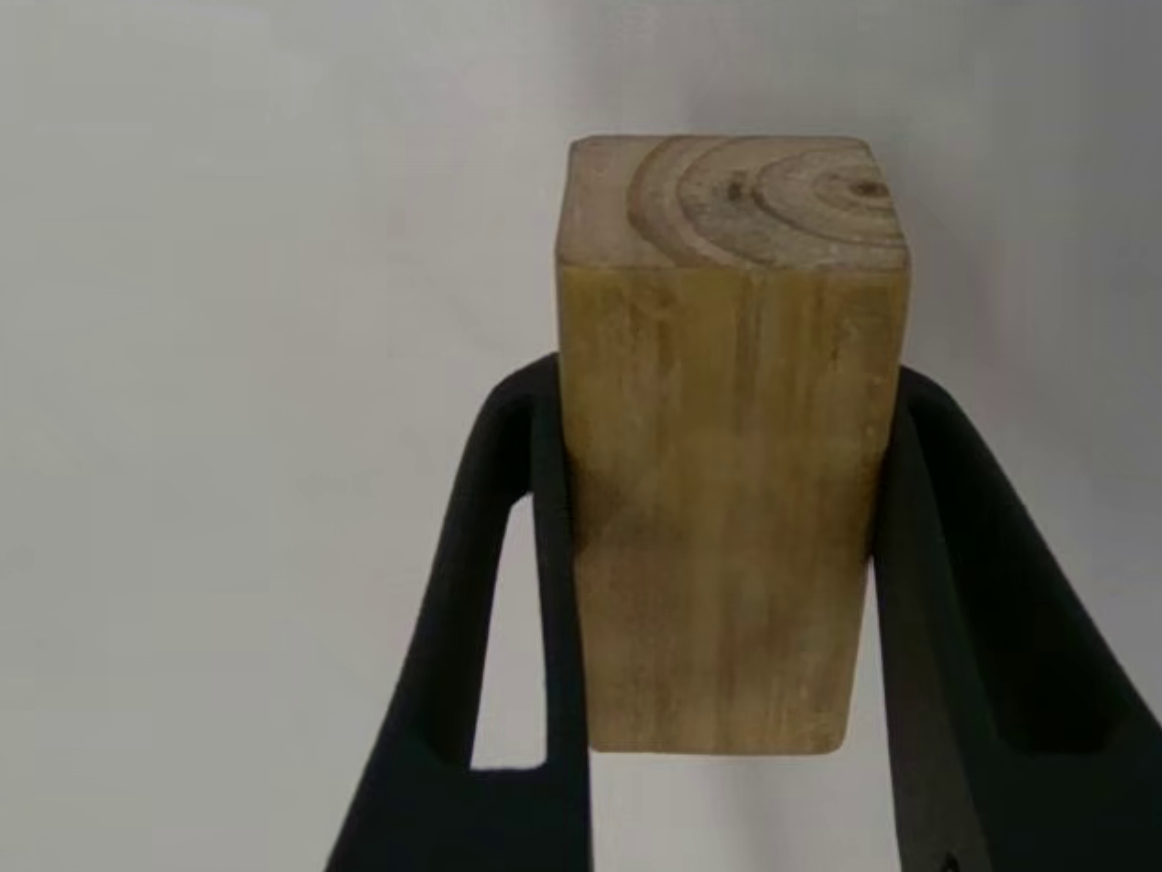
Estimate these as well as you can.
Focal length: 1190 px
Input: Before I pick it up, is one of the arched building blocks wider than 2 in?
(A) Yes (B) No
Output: B
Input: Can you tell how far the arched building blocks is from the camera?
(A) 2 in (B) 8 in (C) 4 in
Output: C
